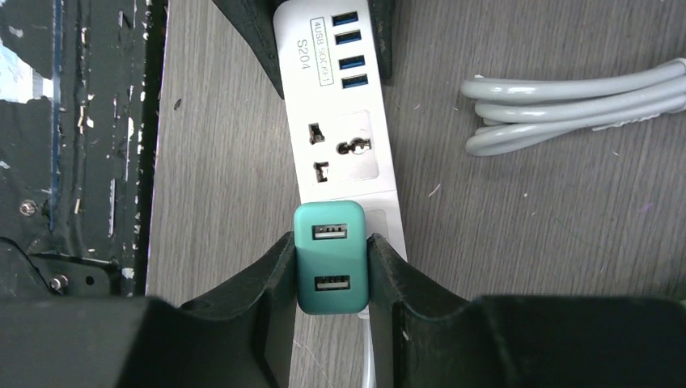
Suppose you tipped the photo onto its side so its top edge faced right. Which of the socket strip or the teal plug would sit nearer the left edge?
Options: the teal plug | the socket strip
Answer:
the teal plug
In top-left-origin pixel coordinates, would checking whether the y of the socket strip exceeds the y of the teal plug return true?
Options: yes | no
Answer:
no
